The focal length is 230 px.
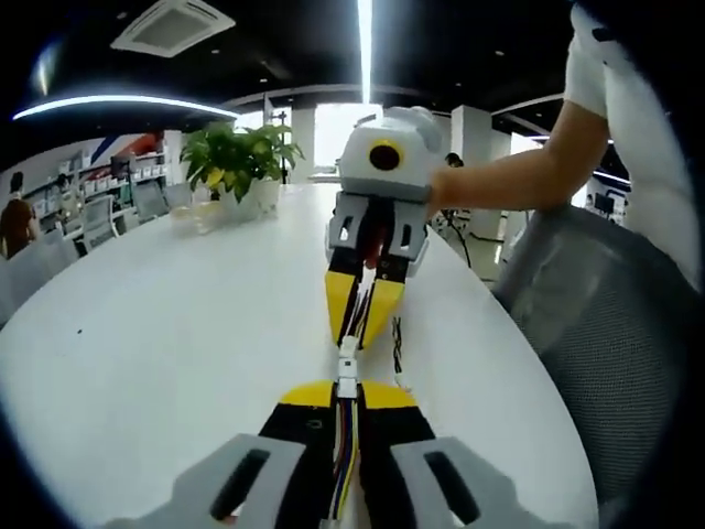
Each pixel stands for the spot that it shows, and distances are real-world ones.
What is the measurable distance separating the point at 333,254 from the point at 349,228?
0.027 meters

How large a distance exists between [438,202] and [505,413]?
0.762 feet

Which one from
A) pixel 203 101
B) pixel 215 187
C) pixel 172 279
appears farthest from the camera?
pixel 203 101

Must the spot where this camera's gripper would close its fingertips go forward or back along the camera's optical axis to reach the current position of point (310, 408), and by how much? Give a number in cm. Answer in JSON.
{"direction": "back", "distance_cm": 4.5}

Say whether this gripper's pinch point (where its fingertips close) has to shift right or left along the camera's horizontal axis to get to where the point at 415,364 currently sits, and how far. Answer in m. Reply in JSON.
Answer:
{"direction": "right", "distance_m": 0.061}

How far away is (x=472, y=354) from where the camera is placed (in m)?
0.193

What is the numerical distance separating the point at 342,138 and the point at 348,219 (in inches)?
219.31

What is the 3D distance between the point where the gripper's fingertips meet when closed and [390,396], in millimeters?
40

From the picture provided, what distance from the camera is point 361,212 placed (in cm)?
19.2

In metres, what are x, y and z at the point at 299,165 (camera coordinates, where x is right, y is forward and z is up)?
(-1.196, 5.017, 2.591)

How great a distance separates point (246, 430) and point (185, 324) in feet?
0.517

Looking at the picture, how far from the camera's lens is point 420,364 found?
18.7cm

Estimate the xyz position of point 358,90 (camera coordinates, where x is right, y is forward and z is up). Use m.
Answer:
(0.212, 4.099, 4.213)

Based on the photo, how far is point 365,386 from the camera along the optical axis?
106mm

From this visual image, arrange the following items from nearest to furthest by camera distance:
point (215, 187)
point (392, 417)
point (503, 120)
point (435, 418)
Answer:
point (392, 417) → point (435, 418) → point (215, 187) → point (503, 120)

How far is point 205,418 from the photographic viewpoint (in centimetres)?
12.3

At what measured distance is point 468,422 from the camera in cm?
12.9

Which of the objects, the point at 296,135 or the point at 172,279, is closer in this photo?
the point at 172,279

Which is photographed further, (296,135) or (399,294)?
(296,135)

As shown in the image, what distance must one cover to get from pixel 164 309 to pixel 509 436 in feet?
1.288

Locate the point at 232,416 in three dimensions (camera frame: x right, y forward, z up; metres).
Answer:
(-0.085, 0.131, -0.102)

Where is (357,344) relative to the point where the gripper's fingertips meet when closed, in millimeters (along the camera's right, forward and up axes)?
(8, 21, 6)

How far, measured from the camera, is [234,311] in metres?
0.247

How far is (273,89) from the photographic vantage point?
3.784 meters

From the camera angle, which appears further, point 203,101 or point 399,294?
point 203,101

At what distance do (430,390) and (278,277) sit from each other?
9.92 inches

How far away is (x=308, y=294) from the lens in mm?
287
